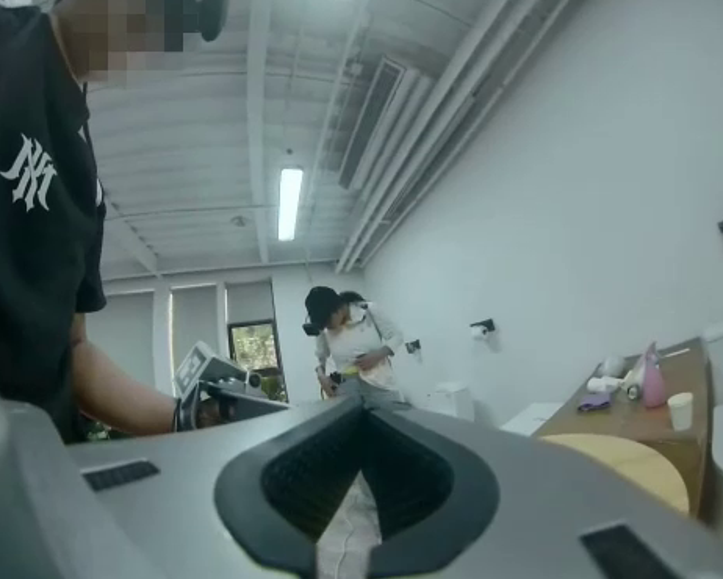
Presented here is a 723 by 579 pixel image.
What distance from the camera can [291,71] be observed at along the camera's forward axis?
1.295 meters

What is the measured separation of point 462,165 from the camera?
1848 millimetres

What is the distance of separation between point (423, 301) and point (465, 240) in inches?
31.14

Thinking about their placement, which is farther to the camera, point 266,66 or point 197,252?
point 197,252

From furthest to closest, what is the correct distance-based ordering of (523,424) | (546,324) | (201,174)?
(201,174) > (546,324) > (523,424)

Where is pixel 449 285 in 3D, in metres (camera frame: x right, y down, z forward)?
(0.814, -0.033, 2.113)

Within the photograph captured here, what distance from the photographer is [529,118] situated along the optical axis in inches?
49.42

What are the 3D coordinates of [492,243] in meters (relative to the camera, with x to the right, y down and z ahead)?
(1.023, -0.356, 1.702)

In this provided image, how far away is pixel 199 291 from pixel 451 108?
4.319 metres

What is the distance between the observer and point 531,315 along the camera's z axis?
57.63 inches

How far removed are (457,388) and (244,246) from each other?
3140 mm

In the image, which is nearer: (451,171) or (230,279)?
(451,171)

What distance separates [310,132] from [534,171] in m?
1.840

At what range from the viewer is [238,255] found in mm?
3247

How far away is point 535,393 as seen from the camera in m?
1.420

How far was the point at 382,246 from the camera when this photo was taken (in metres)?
3.014

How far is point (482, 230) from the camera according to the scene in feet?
5.773

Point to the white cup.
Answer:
[678,410]
